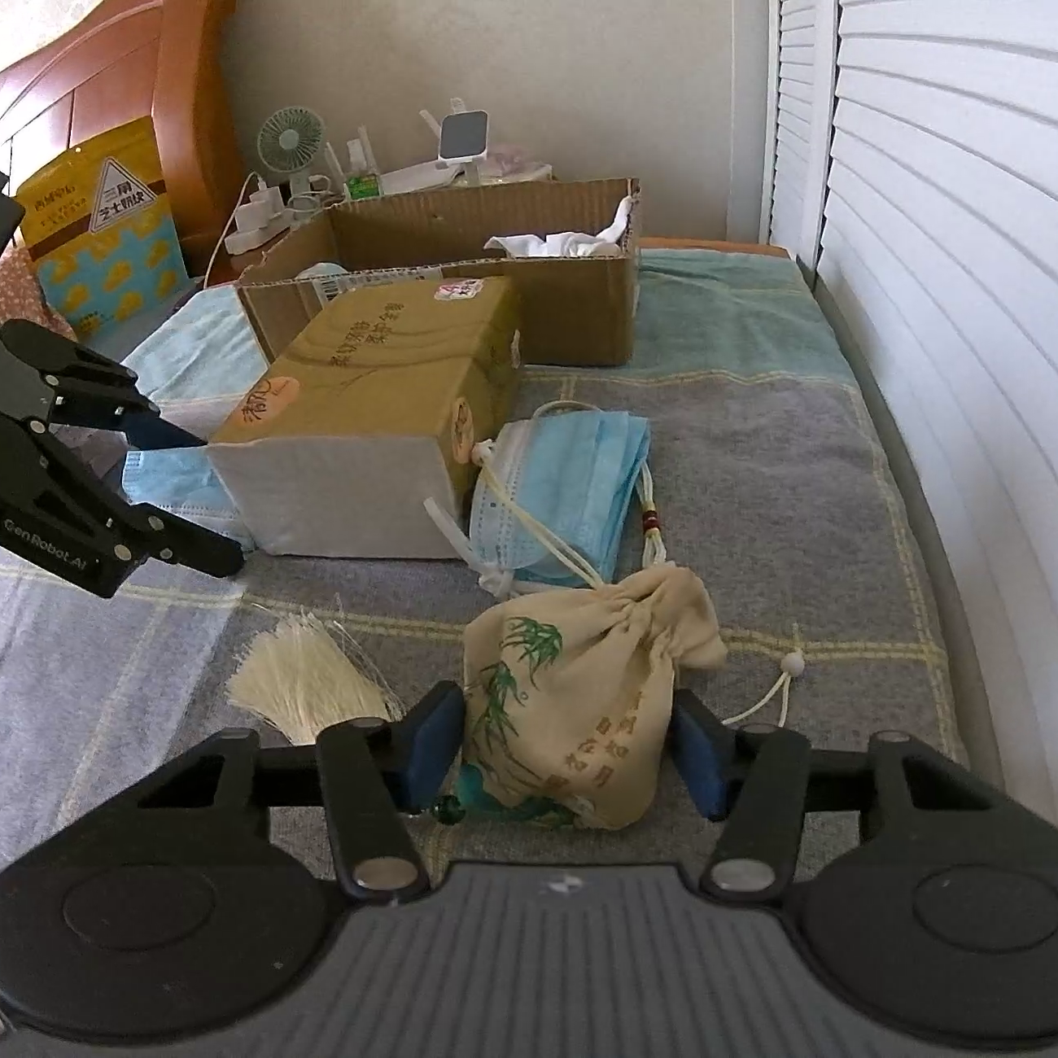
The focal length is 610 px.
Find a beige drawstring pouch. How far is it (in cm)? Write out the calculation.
Position in the image: (588, 717)
Edges: (463, 675), (672, 701)
Size in the image = √((672 - 463)² + (701 - 675)²) = 211 px
Physical size ≈ 4.6 cm
Distance = focal length × physical size / size in the image = 610 × 4.6 / 211 = 13.3 cm
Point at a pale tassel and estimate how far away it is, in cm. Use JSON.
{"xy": [311, 684], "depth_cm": 17.1}
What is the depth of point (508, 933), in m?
0.05
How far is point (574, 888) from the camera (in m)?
0.06
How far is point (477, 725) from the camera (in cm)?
12.6
